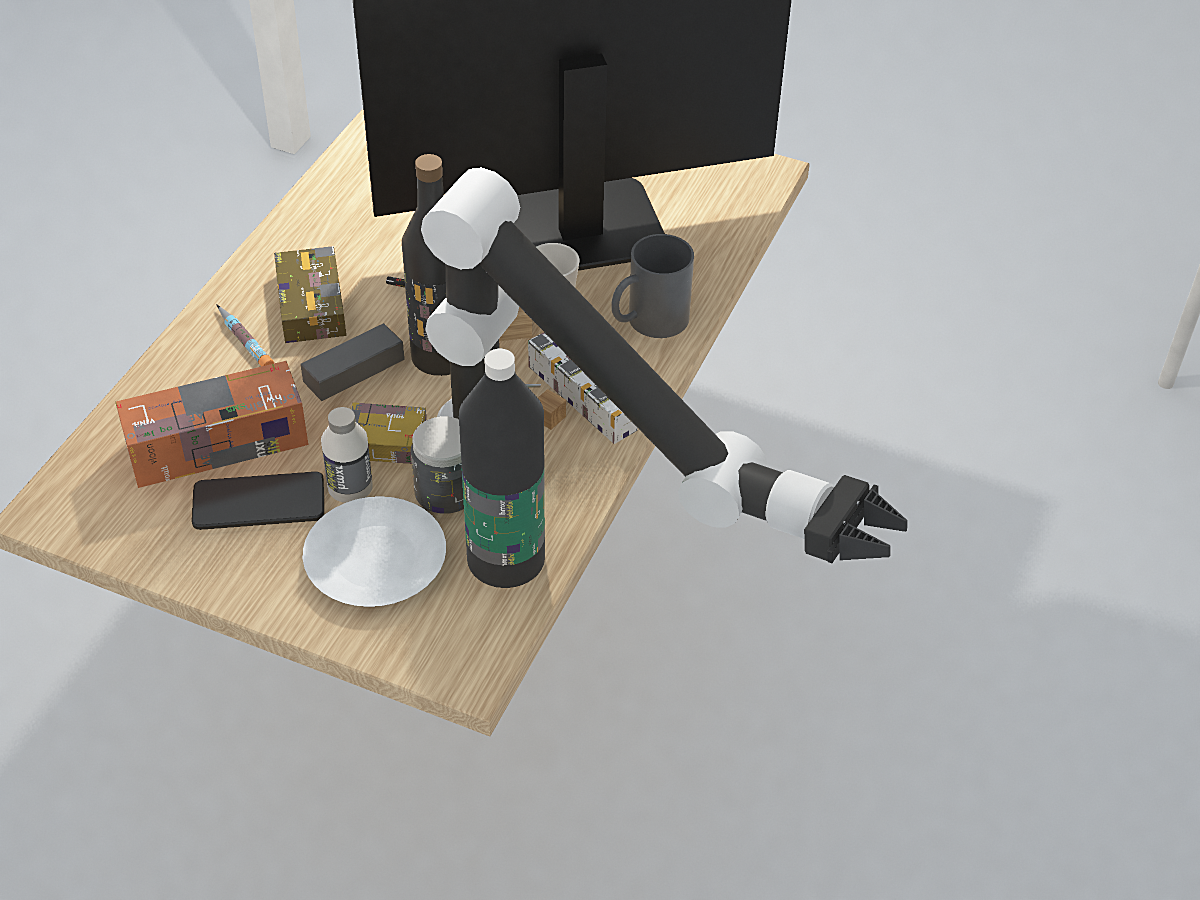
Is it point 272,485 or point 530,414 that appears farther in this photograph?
point 272,485

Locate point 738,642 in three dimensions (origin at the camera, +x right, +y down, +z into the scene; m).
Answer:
(0.215, 0.299, 2.687)

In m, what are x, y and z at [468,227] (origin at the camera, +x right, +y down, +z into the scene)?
(-0.135, -0.229, 1.782)

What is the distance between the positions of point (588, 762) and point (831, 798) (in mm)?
355

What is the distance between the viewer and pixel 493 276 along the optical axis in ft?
6.03

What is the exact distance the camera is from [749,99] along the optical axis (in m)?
2.26

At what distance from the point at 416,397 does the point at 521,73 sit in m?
0.42

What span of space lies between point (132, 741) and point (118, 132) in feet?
4.91

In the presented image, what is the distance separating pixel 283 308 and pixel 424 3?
16.54 inches

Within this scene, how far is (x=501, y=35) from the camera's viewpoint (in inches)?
82.41

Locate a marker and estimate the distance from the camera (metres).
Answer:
(245,338), 2.171 metres

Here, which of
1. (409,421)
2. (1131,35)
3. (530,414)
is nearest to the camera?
(530,414)

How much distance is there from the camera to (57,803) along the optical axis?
8.103 ft

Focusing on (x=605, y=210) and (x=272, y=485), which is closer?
(x=272, y=485)

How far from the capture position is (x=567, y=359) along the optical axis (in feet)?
6.92

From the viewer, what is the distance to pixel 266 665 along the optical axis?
264.0cm

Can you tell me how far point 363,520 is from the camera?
1.98 meters

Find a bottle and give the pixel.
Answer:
(503, 476)

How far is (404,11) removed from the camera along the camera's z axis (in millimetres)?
2034
